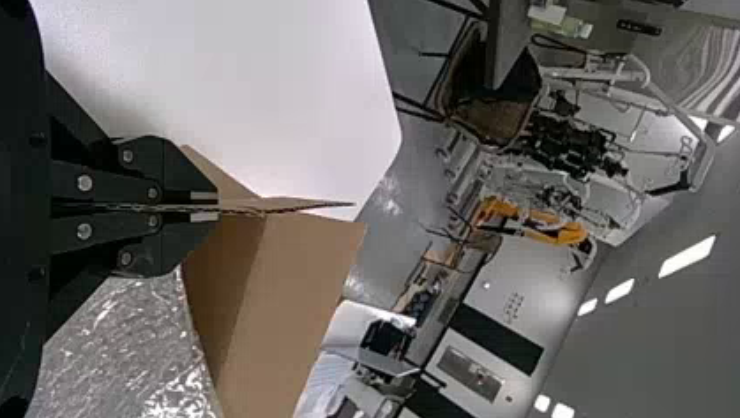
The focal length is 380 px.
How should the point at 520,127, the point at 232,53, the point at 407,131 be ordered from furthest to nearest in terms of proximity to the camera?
1. the point at 407,131
2. the point at 520,127
3. the point at 232,53

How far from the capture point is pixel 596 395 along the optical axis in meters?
5.099

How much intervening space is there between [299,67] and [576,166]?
113.26 inches

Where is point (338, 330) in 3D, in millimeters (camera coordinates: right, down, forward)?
(-96, 370, 1161)

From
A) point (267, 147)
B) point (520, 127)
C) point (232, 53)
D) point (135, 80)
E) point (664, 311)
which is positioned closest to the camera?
point (135, 80)

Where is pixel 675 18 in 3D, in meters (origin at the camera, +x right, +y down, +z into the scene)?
(2.679, -1.677, 3.303)

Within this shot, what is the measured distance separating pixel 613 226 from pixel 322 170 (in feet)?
12.675

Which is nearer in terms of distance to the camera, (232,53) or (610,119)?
(232,53)

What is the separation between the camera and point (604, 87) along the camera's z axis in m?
3.043

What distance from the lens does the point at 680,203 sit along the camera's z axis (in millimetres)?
5545

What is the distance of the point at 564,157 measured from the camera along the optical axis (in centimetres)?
287.5

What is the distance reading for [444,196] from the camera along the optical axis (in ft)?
13.768

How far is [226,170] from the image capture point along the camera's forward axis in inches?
14.90

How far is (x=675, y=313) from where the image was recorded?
4.163 m

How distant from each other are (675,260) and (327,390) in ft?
17.561

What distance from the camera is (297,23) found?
37.1 cm

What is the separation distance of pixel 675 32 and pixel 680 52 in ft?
0.677

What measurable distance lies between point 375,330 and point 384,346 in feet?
0.306

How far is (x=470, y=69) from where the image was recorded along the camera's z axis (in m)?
1.829

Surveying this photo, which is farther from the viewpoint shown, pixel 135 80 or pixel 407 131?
pixel 407 131

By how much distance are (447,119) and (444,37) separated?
105.0cm

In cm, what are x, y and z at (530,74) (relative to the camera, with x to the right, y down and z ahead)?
(73.5, -61.6, 173.5)
